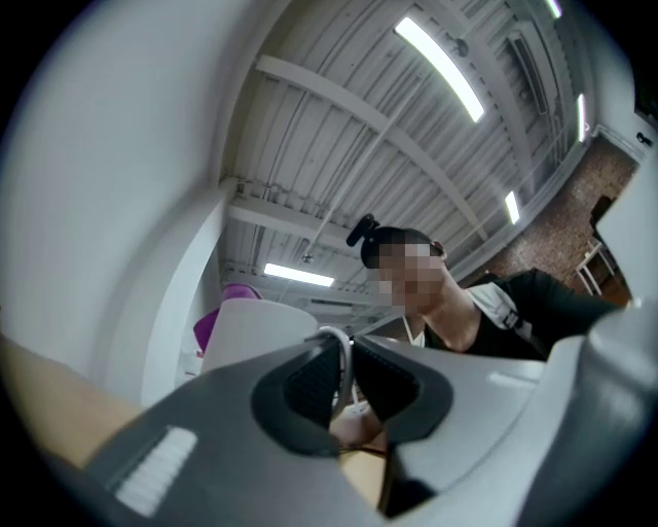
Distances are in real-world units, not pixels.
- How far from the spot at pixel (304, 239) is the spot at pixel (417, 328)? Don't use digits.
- three hundred sixty-seven centimetres
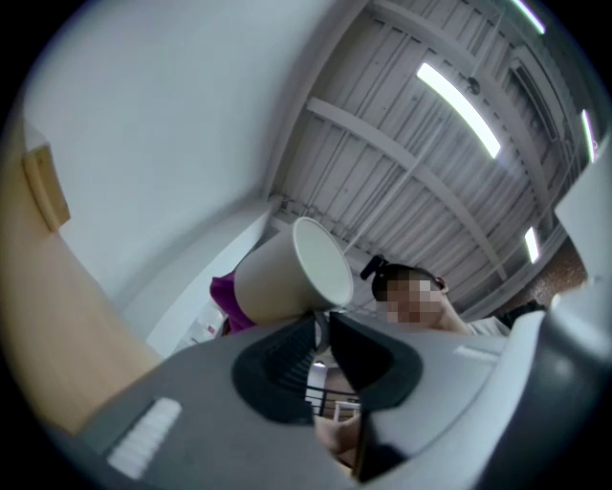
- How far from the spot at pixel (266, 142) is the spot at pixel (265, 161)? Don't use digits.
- twenty-three centimetres
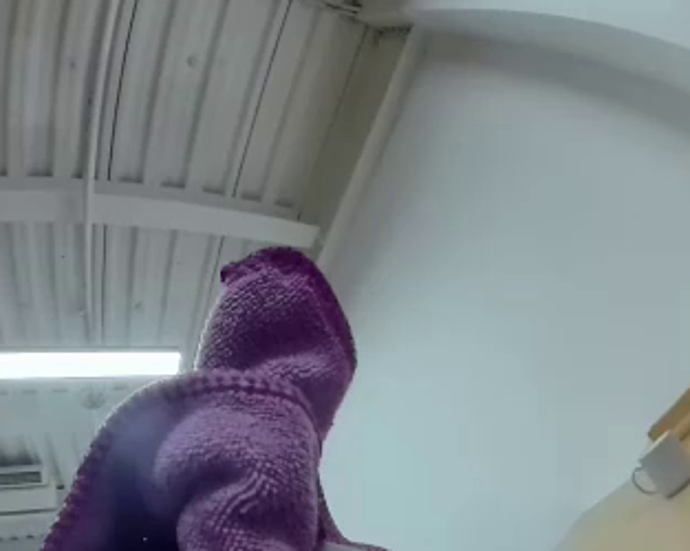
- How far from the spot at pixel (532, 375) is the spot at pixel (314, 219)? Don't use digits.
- one hundred forty-one centimetres
